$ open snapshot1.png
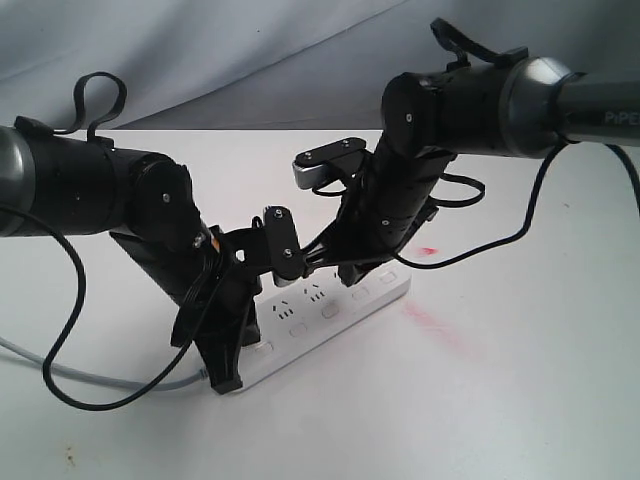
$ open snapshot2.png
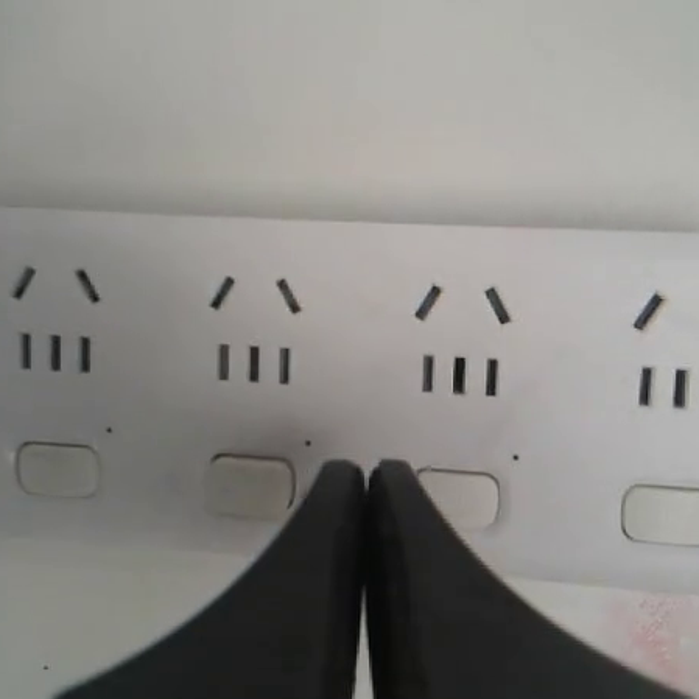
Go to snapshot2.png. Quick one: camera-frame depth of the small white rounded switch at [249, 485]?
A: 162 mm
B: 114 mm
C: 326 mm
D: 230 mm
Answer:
A: 162 mm
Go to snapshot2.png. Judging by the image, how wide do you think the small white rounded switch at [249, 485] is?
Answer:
13 mm
